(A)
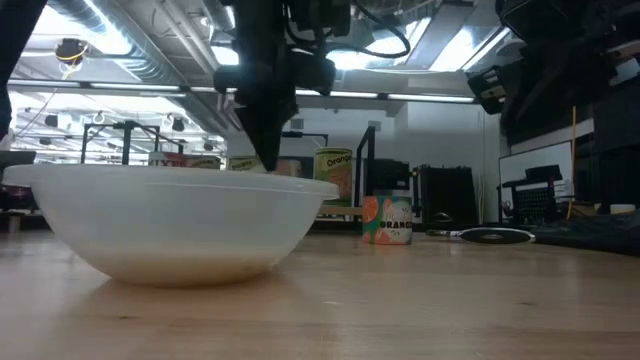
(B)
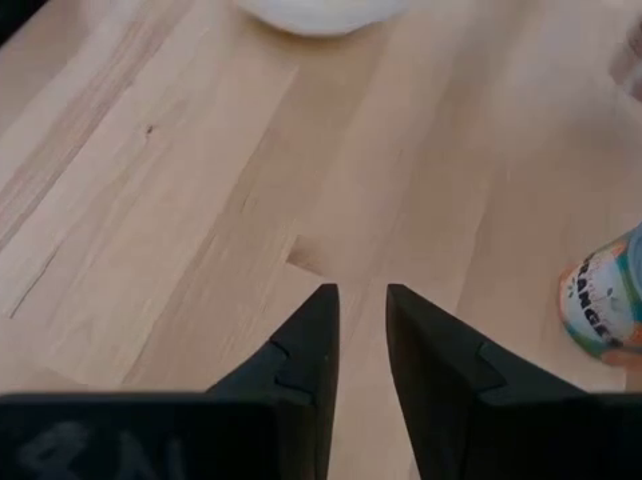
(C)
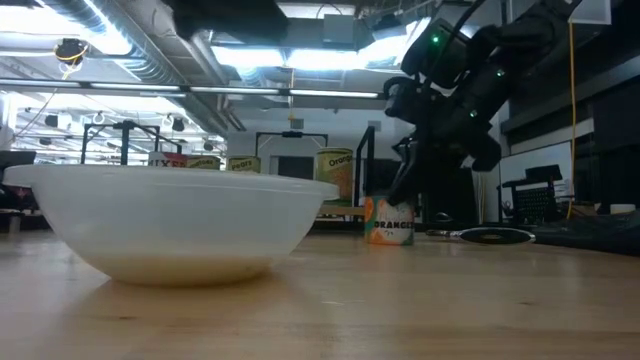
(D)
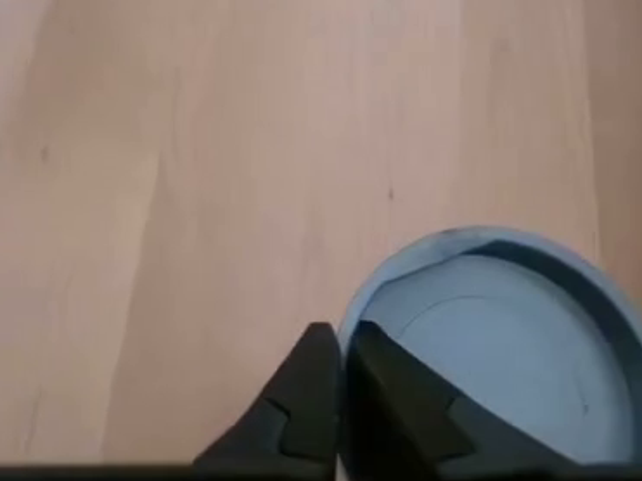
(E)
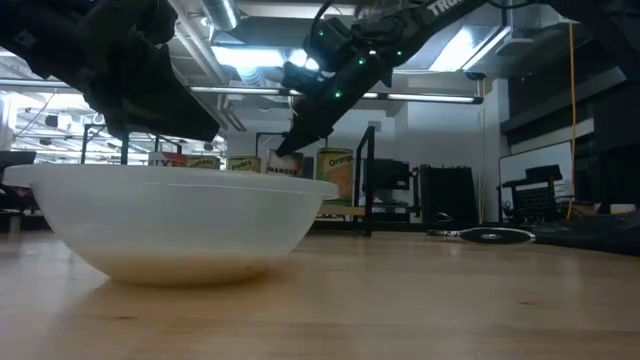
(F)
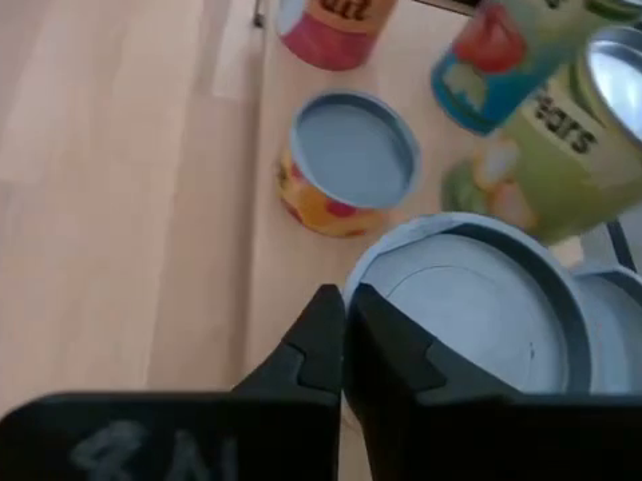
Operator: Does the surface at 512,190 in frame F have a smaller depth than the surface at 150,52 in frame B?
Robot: Yes
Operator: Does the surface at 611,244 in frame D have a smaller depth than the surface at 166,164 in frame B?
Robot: Yes
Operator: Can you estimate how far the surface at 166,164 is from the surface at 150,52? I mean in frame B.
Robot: Roughly 9 centimeters
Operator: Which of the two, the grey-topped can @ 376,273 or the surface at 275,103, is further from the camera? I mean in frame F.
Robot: The surface at 275,103
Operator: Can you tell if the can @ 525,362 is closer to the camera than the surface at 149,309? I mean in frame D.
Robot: Yes
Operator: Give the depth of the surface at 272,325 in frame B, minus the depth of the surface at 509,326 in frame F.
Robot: 11 centimeters
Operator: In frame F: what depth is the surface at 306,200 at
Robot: Roughly 19 centimeters
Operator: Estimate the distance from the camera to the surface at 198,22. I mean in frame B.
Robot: Roughly 30 centimeters
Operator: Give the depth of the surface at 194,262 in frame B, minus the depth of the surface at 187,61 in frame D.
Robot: 5 centimeters
